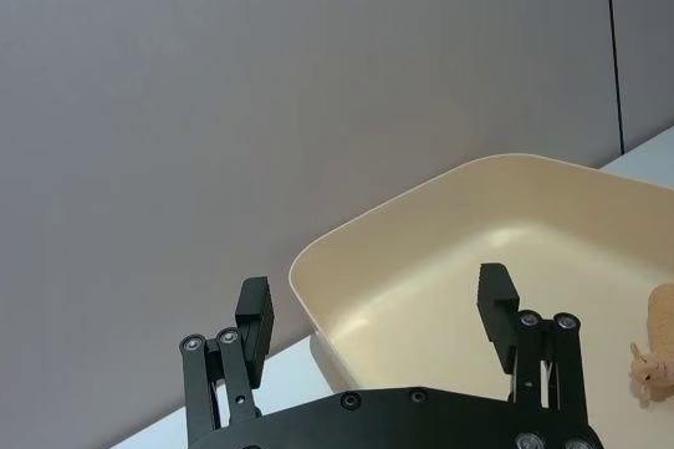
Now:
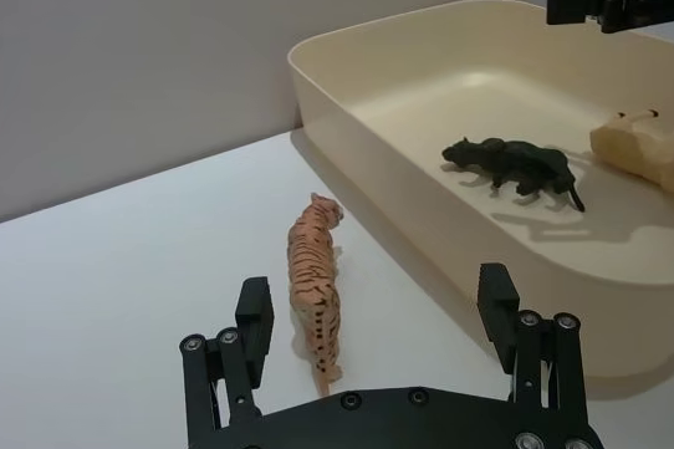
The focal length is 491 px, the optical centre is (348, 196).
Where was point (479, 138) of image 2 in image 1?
hidden
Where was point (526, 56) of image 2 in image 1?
[553, 205]
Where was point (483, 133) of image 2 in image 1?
hidden
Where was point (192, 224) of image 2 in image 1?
out of view
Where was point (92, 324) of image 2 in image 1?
out of view
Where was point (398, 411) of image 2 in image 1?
on the gripper
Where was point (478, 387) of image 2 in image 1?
out of view
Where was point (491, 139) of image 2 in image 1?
hidden
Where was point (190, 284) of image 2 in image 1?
out of view
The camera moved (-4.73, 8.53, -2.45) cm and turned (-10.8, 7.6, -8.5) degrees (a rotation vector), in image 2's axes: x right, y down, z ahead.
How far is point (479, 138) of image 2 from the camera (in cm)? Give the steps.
Same point in image 1: hidden, so can't triangulate
Depth: about 40.8 cm
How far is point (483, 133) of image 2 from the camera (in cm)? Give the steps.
Same point in image 1: hidden, so can't triangulate
Depth: about 41.3 cm
